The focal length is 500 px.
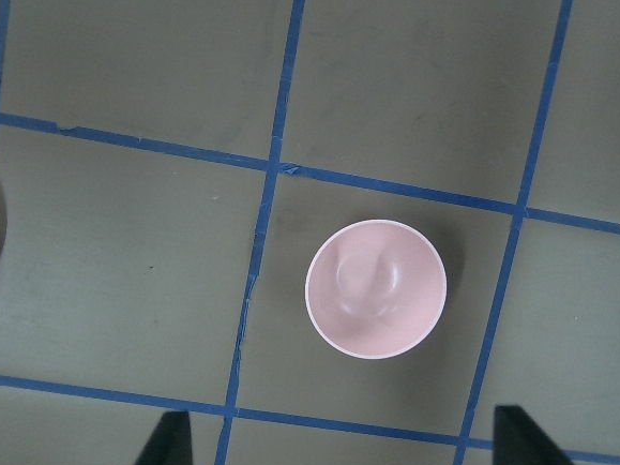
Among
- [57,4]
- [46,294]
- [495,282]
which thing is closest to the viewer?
[57,4]

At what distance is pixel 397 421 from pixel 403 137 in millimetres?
276

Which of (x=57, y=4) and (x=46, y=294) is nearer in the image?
(x=57, y=4)

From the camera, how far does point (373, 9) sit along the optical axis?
43.5 cm

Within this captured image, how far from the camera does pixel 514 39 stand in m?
0.45

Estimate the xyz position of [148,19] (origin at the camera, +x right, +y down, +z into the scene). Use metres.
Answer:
(-0.137, -0.180, 0.421)

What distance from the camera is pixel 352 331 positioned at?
1.466 feet

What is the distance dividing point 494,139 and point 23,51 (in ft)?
1.37

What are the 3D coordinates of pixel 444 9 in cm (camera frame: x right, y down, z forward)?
(11.8, -19.6, 44.0)

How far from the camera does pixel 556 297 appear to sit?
48.6cm

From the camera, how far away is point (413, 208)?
1.522 ft

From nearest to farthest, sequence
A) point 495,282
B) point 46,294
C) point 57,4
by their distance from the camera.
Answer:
point 57,4
point 46,294
point 495,282

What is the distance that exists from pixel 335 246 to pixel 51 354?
10.98 inches

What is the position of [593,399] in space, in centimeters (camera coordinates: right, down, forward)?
(28.8, 16.9, 50.5)

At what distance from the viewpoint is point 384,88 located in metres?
0.45

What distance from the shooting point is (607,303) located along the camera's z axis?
492 millimetres

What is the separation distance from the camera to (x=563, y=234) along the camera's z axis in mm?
478

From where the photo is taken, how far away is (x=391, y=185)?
1.505 ft

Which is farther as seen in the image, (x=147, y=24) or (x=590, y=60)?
(x=590, y=60)

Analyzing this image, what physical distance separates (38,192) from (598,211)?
515 mm

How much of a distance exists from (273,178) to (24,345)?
0.902ft

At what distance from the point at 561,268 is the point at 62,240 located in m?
0.47

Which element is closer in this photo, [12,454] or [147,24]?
[147,24]
